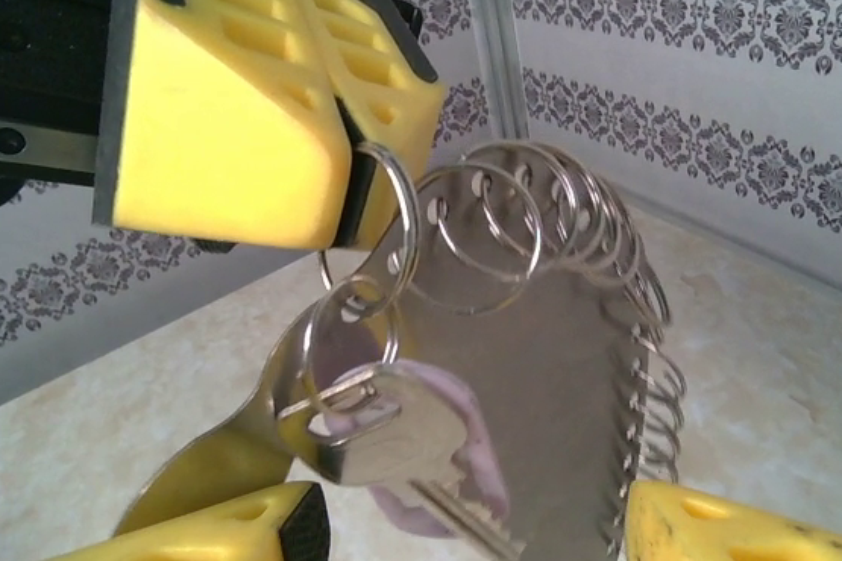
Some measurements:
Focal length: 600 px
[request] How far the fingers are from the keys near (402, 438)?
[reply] 1.6 centimeters
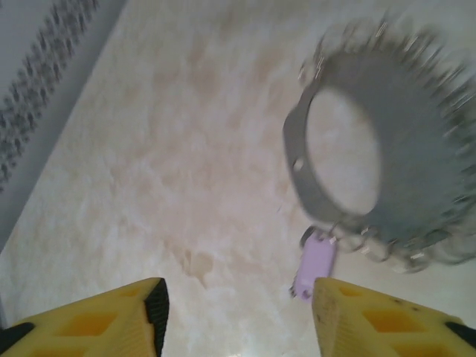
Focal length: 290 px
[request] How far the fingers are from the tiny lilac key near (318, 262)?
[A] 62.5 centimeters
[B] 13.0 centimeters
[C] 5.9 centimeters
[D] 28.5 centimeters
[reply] [B] 13.0 centimeters
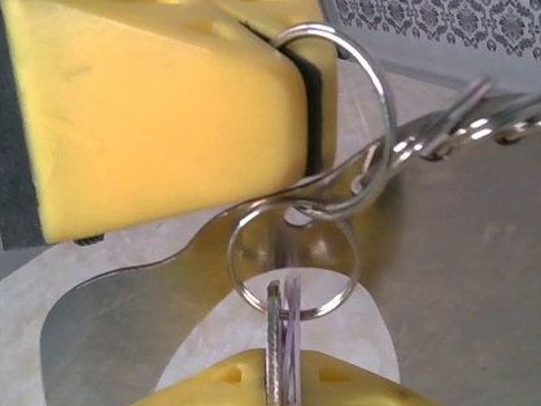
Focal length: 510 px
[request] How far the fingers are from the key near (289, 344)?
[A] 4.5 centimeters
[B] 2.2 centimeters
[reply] [B] 2.2 centimeters
